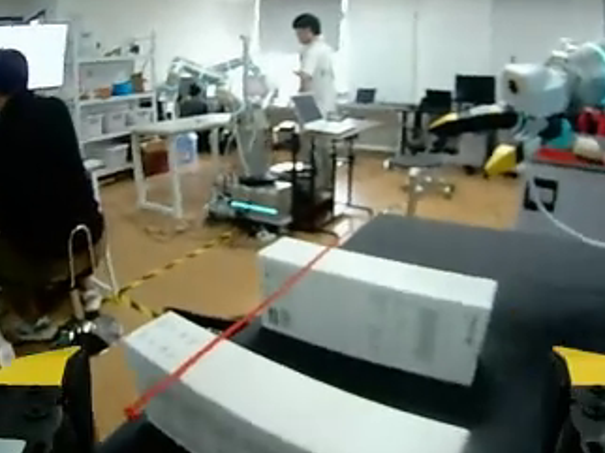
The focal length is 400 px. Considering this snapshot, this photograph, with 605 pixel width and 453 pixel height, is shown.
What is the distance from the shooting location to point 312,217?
117.06 inches

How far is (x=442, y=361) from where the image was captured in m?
0.402

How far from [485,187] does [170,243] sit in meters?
3.231

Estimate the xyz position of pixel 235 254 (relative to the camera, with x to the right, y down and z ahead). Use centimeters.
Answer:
(-43.4, 18.8, 257.3)

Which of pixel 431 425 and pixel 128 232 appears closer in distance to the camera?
pixel 431 425

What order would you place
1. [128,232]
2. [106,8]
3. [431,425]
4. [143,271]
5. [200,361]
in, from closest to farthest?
[431,425] < [200,361] < [143,271] < [128,232] < [106,8]

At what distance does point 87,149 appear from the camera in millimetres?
4174

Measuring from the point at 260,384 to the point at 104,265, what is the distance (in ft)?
7.915

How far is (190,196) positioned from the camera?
377.8cm

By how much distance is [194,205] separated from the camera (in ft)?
11.617

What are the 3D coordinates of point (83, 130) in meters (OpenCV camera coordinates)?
(-2.532, -1.035, 3.990)

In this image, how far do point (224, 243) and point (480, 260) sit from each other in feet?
7.309

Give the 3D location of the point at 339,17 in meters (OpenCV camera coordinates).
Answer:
(0.528, -3.091, 5.327)

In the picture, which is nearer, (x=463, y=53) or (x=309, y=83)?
(x=309, y=83)

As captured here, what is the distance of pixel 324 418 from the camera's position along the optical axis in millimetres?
242

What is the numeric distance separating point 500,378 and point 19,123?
1532 mm

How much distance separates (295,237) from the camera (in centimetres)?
282.5

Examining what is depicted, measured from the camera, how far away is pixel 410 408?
1.233 ft

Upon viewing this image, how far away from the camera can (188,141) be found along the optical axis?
5.262m

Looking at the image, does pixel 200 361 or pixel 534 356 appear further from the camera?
pixel 534 356

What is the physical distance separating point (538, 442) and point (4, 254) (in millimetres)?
1757

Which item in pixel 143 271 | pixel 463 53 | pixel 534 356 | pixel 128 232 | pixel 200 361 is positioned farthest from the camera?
pixel 463 53

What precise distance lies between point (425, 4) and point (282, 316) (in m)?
5.387
